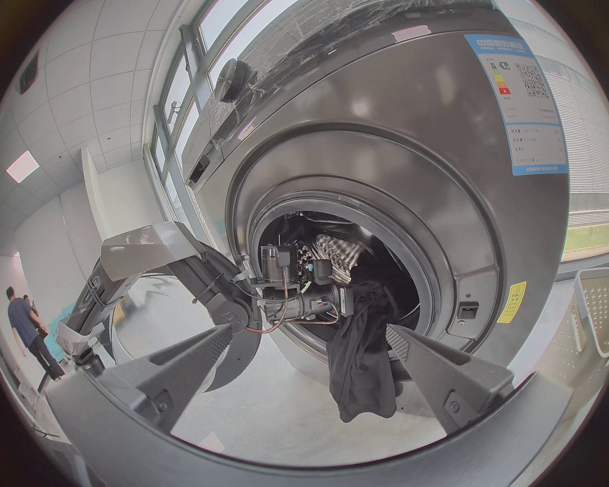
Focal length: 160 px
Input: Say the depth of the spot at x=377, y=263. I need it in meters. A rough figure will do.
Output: 0.48m
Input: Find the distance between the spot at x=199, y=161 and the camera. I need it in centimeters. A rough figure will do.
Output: 25cm
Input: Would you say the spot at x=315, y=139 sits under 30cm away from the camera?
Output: Yes
